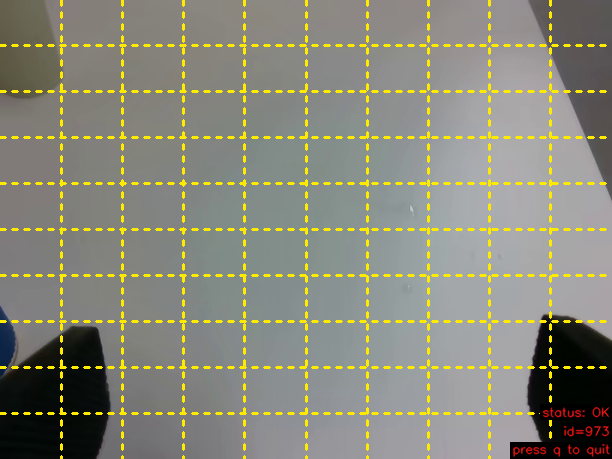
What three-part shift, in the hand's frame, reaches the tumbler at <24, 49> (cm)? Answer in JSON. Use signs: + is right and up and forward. {"right_cm": -20.1, "up_cm": 3.0, "forward_cm": 35.8}
